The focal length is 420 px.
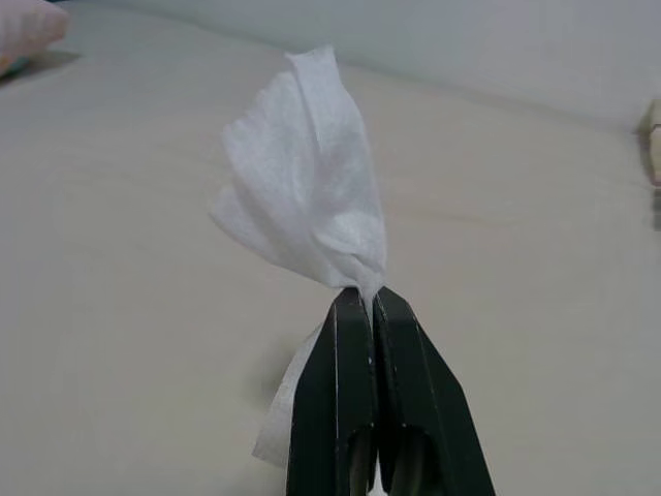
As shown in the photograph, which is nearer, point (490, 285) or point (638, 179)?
point (490, 285)

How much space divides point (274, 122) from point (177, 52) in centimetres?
89.0

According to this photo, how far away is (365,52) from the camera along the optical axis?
0.842 meters

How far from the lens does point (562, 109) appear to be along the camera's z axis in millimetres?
830

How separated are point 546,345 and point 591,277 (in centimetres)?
12.5

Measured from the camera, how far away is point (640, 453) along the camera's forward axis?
10.86 inches

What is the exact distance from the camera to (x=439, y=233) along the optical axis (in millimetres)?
458

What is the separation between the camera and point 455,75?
0.831 metres

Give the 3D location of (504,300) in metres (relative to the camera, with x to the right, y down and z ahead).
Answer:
(0.157, 0.052, 0.380)

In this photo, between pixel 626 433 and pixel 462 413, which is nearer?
pixel 462 413

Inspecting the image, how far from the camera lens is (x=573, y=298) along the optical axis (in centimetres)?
39.2

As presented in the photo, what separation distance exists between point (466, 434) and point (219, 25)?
0.995 meters

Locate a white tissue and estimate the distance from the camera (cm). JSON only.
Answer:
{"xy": [305, 181], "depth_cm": 10.7}

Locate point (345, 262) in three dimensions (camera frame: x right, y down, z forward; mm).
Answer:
(3, 5, 101)

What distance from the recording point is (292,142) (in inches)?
4.31

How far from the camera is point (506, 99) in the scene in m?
0.836

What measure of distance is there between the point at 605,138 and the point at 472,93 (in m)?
0.273

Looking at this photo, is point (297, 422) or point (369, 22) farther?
point (369, 22)
